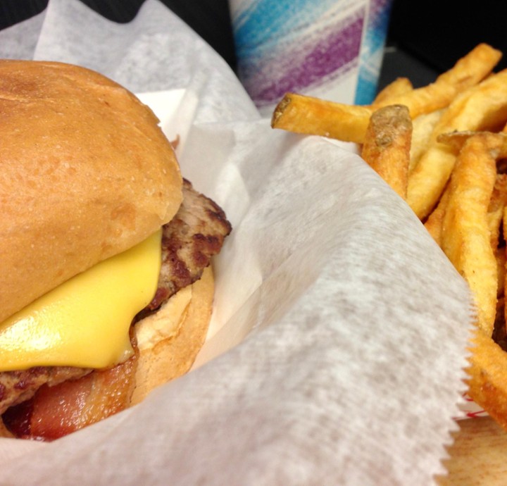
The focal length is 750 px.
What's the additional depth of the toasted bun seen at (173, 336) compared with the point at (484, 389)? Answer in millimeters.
About 49 mm.
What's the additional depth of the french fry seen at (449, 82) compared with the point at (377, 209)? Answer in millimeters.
About 73 mm.
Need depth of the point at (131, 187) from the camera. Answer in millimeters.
About 246 mm.
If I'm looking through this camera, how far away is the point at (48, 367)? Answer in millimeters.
About 231 mm.
